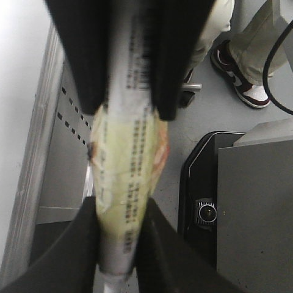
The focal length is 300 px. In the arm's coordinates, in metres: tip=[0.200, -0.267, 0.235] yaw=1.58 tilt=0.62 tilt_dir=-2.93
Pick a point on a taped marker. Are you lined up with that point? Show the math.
Taped marker: pixel (128, 153)
Going straight down, the gripper lands at: (119, 220)
Error right in the picture ≈ 0.006 m
Error up in the picture ≈ 0.019 m
Picture right, in the arm's axes = (cos(yaw), sin(yaw)) = (cos(1.58), sin(1.58)) = (-0.009, 1.000)
Picture up, in the arm's axes = (-sin(yaw), cos(yaw)) = (-1.000, -0.009)
Move = error right · picture right + error up · picture up = 0.006 · (-0.009, 1.000) + 0.019 · (-1.000, -0.009) = (-0.019, 0.006) m
Goal = tip + move = (0.200, -0.267) + (-0.019, 0.006) = (0.181, -0.261) m
Distance to move = √((-0.019)² + 0.006²) = 0.01992 m
Lined up (within 0.02 m)? 0.01992 < 0.02, so yes
